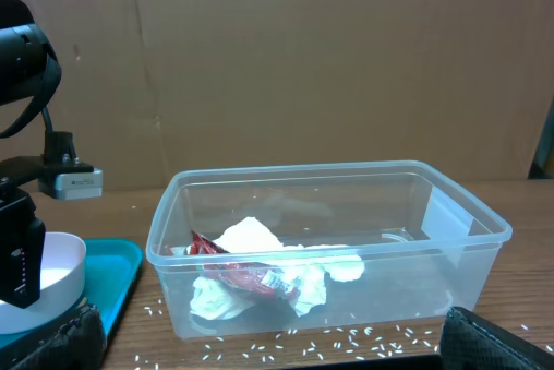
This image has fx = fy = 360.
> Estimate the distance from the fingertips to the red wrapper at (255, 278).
20.4 centimeters
